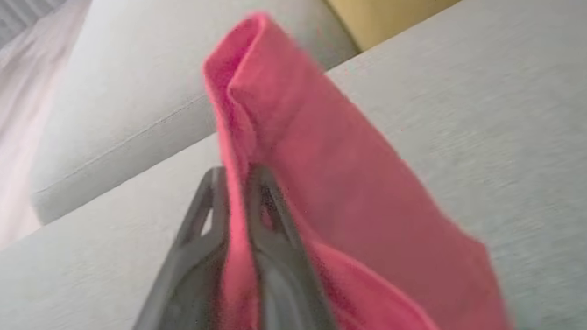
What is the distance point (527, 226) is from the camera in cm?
24.0

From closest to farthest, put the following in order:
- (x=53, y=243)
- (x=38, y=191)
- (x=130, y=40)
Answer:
(x=53, y=243) < (x=38, y=191) < (x=130, y=40)

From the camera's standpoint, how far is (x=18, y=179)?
1.50 m

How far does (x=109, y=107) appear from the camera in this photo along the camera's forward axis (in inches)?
25.06

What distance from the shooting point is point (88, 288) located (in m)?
0.35

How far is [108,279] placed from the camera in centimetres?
35.1

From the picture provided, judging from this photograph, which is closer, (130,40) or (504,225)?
(504,225)

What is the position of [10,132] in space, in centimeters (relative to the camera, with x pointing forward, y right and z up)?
(187.1, -133.4, 15.1)

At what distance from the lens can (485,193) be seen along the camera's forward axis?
26.1 centimetres

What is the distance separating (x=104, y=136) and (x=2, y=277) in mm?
244

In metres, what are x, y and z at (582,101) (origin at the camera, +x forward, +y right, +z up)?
(0.276, 0.170, 0.038)

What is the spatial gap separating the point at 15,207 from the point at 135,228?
4.175 feet

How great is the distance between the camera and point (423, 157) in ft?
0.96

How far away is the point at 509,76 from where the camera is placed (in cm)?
31.3

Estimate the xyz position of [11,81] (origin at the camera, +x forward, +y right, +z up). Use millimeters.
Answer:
(2489, -1778, 525)

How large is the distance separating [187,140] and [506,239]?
44.6 centimetres

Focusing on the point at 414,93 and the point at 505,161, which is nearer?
the point at 505,161

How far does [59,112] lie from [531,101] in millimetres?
716

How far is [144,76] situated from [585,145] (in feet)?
1.84

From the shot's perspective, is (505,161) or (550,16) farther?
(550,16)

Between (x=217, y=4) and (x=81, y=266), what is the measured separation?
0.48 meters

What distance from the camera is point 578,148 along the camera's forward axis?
0.26m

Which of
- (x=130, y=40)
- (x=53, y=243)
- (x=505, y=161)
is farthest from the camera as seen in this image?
(x=130, y=40)
